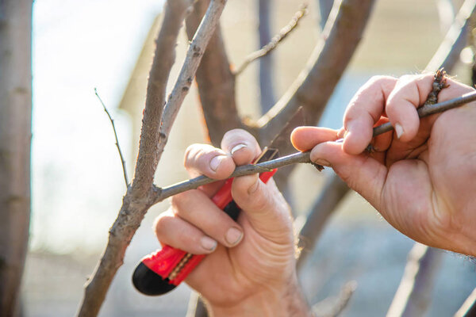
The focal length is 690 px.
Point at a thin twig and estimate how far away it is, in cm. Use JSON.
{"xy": [117, 140], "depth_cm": 49.3}
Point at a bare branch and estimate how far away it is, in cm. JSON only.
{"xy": [235, 174], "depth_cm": 53.7}
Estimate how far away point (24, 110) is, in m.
0.598
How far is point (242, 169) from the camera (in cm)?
53.3
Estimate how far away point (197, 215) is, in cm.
61.8
